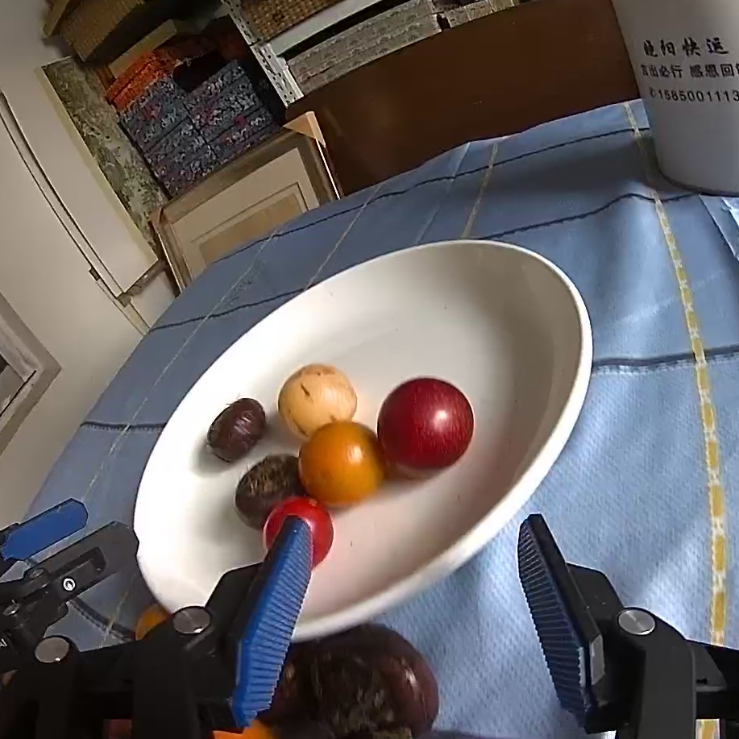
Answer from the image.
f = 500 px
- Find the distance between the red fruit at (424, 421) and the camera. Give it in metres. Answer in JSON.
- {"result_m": 0.188}
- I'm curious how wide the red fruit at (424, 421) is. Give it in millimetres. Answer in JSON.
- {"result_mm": 38}
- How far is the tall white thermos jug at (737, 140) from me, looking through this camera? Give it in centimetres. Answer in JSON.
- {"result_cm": 24.1}
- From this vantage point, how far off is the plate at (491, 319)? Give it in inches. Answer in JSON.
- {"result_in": 10.5}
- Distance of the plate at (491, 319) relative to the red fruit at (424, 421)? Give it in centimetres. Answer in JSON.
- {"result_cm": 10.2}
